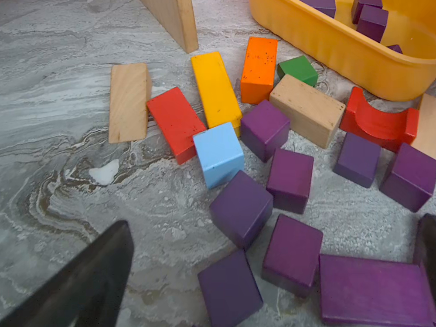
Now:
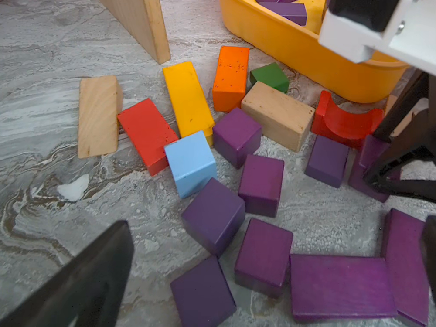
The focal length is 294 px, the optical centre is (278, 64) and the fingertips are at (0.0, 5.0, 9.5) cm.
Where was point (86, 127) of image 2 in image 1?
[116, 113]
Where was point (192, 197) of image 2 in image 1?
[220, 188]
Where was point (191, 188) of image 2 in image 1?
[218, 179]
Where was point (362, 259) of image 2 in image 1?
[394, 264]
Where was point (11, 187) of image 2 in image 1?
[46, 167]
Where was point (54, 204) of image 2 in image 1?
[86, 187]
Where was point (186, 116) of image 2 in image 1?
[214, 106]
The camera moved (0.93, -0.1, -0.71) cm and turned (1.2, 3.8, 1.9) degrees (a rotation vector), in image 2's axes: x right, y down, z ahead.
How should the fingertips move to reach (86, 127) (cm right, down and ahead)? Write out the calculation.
Match in image 1: (116, 113)
Lens distortion: small
Without the rotation = (116, 113) rotated by (-1.2, -3.8, -1.9) degrees = (91, 127)
Shift in x = 91 - 86 = 5 px, too small to triangulate
Depth ≈ 24.7 cm
Right of the camera ≈ -16.2 cm
Down from the camera ≈ 5.0 cm
From the fingertips = (right, down, depth) - fingertips = (-16.2, 5.0, 24.7) - (0.0, 5.0, 9.5) = (-16.2, 0.0, 15.2) cm
Between the fingers? no
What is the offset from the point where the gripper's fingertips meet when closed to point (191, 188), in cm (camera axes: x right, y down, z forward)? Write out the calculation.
Match in image 1: (218, 179)
Lens distortion: small
Without the rotation = (218, 179) rotated by (-1.2, -3.8, -1.9) degrees = (201, 190)
Shift in x = 201 - 191 = 10 px
Pixels from centre = 201 - 278 = -77 px
Depth = (focal length * move right - pixels from centre * move ahead) / shift = (294 * 0.93 - (-77) * (-0.71)) / 10 = (273.42 - 54.67) / 10 = 218.75 / 10 = 21.9 cm
Right of the camera ≈ -6.5 cm
Down from the camera ≈ 8.6 cm
From the fingertips = (right, down, depth) - fingertips = (-6.5, 8.6, 21.9) - (0.0, 5.0, 9.5) = (-6.5, 3.6, 12.4) cm
Between the fingers? no
